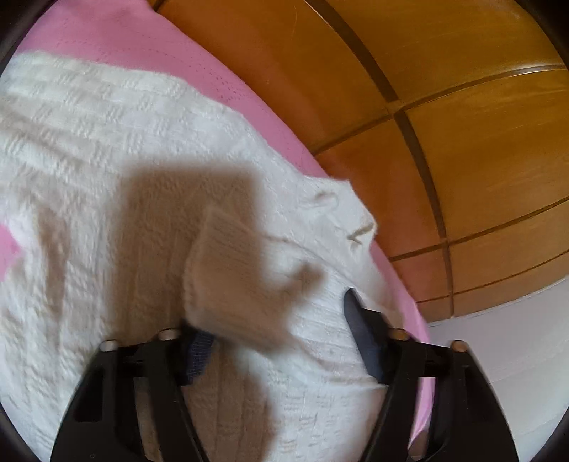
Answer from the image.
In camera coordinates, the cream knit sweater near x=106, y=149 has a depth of 8.2 cm.
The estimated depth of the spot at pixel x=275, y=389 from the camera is 12.9 cm.
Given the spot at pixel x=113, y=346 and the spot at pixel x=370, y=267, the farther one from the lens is the spot at pixel x=370, y=267.
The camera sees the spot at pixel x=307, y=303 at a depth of 17.5 cm.
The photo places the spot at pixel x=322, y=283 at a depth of 19.3 cm.
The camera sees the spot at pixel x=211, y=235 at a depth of 12.9 cm.
